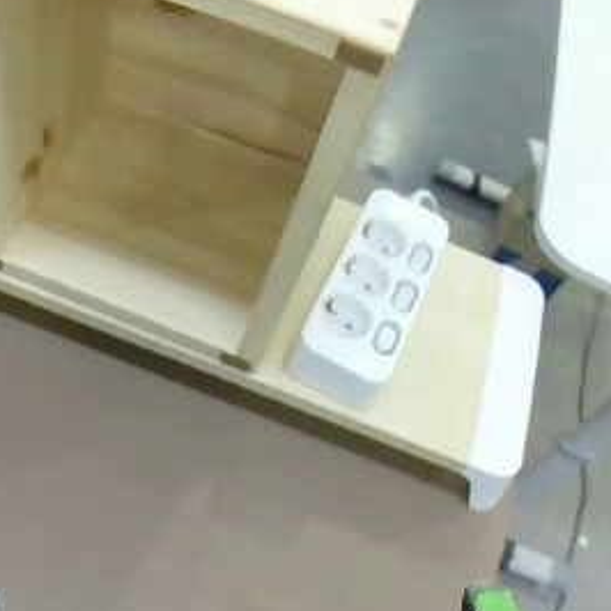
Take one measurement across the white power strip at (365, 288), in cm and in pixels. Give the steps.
Physical size ≈ 6.9 cm
Edge pixels: (331, 272), (416, 312)
Size in the image = √((416 − 331)² + (312 − 272)²) = 94 px
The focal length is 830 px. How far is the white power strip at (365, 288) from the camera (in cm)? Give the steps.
Distance from the camera = focal length × physical size ÷ size in the image = 830 × 6.9 ÷ 94 = 60.9 cm
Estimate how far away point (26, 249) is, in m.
0.576
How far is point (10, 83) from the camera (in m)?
0.459
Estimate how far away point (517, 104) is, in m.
2.453
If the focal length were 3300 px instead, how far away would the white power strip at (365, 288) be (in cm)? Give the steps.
Distance from the camera = focal length × physical size ÷ size in the image = 3300 × 6.9 ÷ 94 = 242.2 cm
